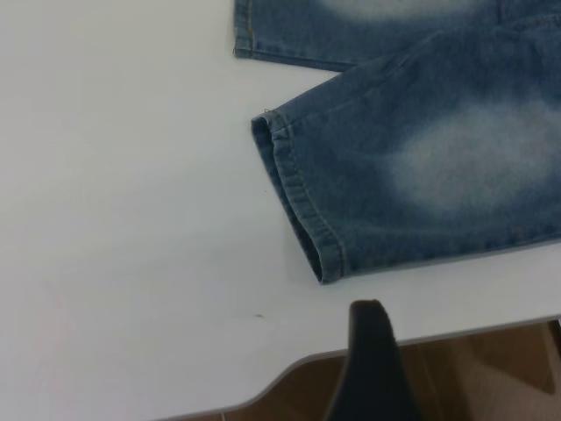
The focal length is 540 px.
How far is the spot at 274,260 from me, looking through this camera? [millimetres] The range from the camera to the spot at 274,260 is 411 mm.
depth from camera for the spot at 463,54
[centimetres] The estimated depth of the spot at 463,54 from the camera is 45.7 cm.
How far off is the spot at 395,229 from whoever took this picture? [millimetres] In camera coordinates, the spot at 395,229 has a depth of 402 mm.
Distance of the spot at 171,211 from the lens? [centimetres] The spot at 171,211 sits 43.9 cm from the camera.
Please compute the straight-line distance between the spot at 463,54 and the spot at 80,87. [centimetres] From the spot at 463,54 to the spot at 80,87 it is 34.8 cm.
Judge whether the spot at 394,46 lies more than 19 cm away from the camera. yes
